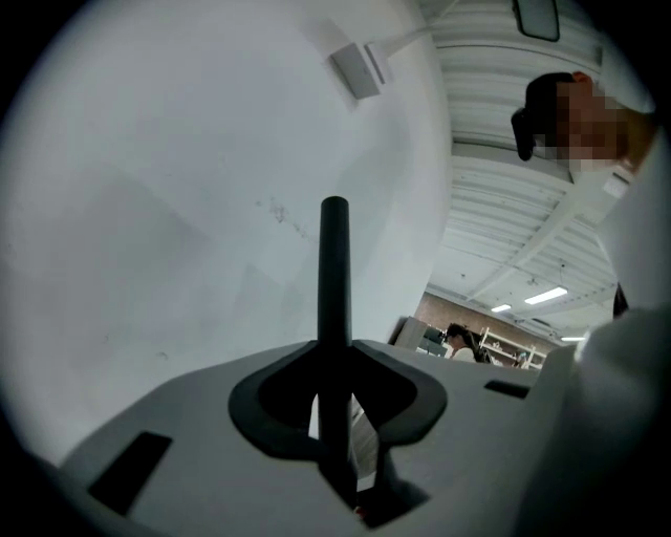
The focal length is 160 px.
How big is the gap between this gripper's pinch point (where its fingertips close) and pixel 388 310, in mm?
611

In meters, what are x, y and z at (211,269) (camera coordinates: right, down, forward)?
(-0.119, 0.003, 0.126)

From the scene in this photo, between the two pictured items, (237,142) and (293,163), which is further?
(293,163)

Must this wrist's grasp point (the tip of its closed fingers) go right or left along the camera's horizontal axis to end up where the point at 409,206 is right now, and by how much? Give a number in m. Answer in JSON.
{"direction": "right", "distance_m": 0.233}

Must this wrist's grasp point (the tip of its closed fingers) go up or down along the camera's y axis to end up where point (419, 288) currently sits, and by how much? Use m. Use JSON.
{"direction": "down", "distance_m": 0.150}

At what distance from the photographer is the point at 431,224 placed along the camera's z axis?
920 millimetres

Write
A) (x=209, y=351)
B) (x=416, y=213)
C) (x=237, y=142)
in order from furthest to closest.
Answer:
(x=416, y=213)
(x=209, y=351)
(x=237, y=142)

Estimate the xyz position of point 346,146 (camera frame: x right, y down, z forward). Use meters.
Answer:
(0.014, -0.181, 0.204)

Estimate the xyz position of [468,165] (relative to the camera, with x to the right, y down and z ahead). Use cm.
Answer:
(130.0, -100.8, 114.3)

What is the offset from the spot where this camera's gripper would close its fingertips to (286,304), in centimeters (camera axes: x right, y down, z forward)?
(-7.8, 0.0, 10.1)

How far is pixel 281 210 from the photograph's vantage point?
16.6 cm

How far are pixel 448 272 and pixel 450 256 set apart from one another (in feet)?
3.26

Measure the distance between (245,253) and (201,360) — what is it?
134 mm

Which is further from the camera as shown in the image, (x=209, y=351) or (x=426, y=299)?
(x=426, y=299)

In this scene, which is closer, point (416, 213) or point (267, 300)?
point (267, 300)

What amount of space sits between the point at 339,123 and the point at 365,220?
0.18m

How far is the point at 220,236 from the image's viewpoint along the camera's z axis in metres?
0.13

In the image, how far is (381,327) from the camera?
657 millimetres

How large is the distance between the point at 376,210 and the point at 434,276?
5483mm

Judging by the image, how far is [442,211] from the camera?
1265mm

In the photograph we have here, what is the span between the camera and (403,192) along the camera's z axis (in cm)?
41.2

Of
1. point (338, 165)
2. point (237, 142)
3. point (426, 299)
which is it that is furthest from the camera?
point (426, 299)

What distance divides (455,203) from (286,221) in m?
2.52

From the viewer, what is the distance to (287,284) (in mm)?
204

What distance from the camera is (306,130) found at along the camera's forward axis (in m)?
0.15

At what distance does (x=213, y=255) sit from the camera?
125mm

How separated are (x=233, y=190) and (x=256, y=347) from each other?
192 millimetres
